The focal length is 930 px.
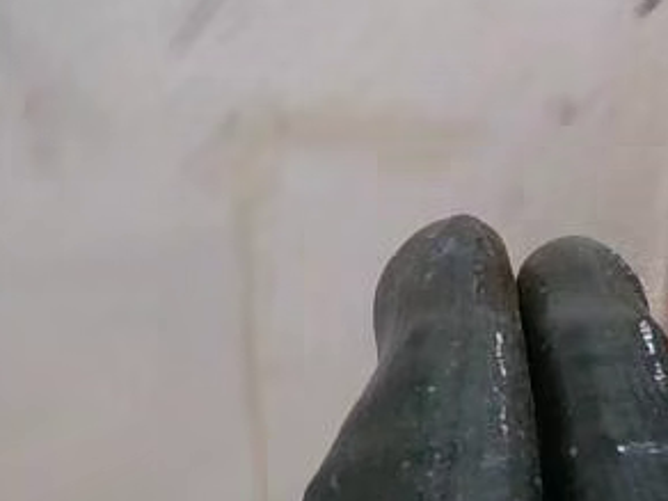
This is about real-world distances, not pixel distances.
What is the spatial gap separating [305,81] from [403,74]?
0.182 feet

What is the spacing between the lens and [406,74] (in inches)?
20.74

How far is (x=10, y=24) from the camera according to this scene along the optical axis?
50.2 centimetres

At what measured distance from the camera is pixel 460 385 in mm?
65

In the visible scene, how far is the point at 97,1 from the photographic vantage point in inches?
19.80

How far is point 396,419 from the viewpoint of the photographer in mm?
63

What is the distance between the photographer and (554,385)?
69mm

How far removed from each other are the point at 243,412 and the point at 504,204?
0.691 ft

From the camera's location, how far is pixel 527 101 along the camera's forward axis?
0.533 meters

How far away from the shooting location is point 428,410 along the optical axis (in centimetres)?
6.3

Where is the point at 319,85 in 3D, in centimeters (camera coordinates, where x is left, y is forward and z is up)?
(0.7, 52.8, 9.3)

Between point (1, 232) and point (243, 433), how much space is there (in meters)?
0.190

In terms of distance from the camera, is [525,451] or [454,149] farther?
[454,149]

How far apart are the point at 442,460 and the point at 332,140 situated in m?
0.487

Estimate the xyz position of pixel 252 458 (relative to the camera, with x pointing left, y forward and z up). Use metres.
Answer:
(0.051, 0.611, -0.135)

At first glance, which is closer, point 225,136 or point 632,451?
point 632,451

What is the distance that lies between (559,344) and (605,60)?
0.489 meters

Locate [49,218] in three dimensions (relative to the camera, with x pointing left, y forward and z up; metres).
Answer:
(0.158, 0.545, 0.018)

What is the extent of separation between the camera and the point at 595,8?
1.690 feet

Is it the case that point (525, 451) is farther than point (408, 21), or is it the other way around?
point (408, 21)
